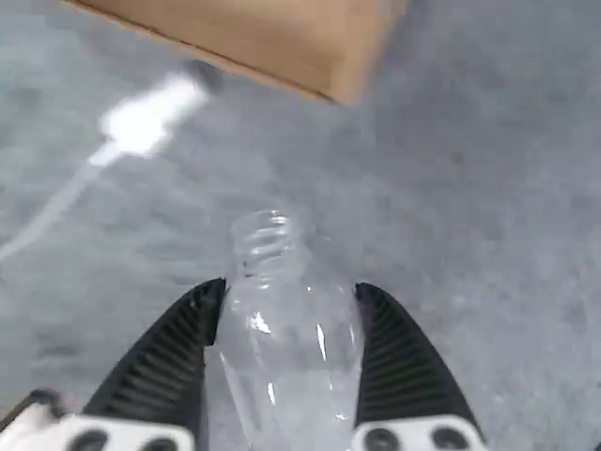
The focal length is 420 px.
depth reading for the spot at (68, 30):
19 centimetres
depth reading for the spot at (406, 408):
8 centimetres
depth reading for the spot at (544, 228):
23 centimetres
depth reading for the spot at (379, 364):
10 centimetres
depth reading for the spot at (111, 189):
21 centimetres
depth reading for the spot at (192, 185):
22 centimetres
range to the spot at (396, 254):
23 centimetres
